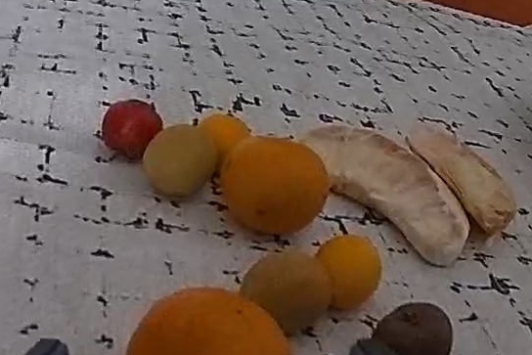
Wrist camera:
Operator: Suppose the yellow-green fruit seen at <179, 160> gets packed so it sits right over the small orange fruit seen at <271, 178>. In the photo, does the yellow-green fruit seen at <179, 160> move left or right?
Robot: right
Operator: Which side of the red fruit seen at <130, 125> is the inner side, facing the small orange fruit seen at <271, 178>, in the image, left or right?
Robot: right
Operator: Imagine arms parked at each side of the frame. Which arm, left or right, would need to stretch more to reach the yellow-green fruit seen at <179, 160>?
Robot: right
